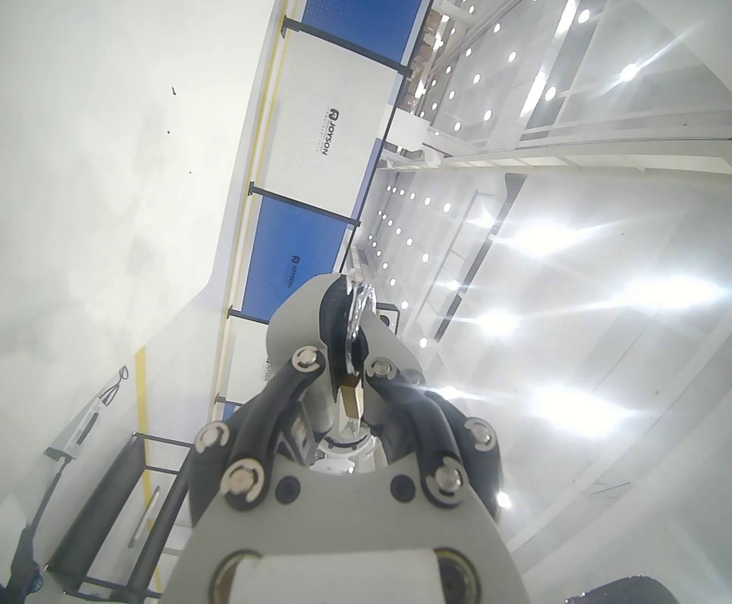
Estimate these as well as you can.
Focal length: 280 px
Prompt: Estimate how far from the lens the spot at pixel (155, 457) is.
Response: 2116 millimetres

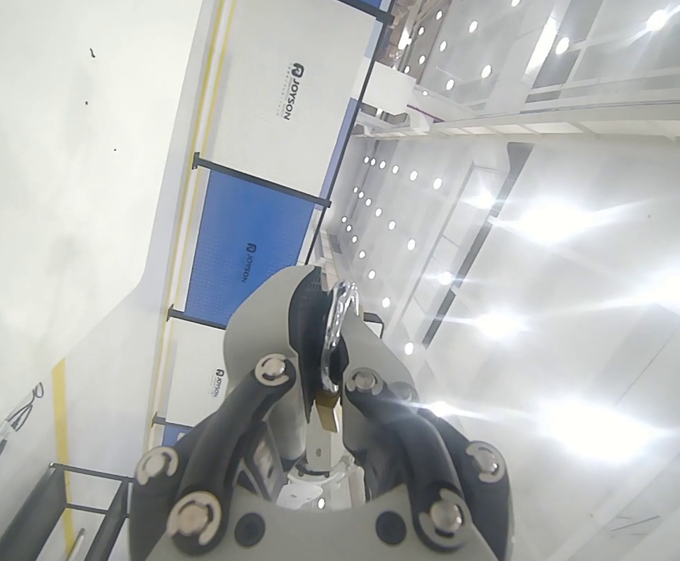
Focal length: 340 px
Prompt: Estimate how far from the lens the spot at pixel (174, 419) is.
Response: 3985 millimetres

